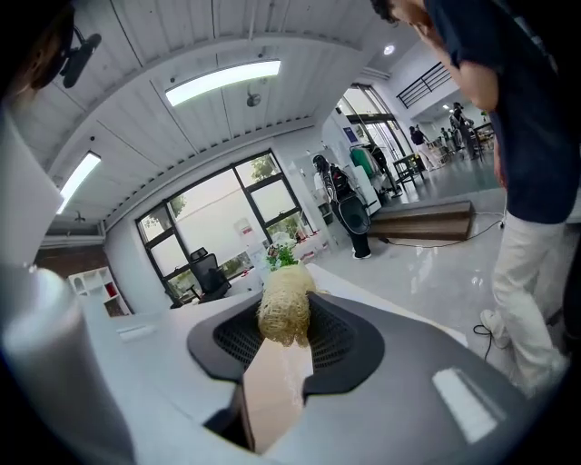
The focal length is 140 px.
point <225, 237> z-depth (metres): 2.60
point <168, 251> camera depth (metres): 2.27
measured depth of point <373, 198> (metres): 2.41
point <175, 189> rearward offset from point <220, 125> (metres): 0.43
Euclidean distance point <221, 188> to point <175, 189> (metres): 0.94
point <221, 188> z-depth (metres): 2.63
depth of point <162, 183> (metres): 1.96
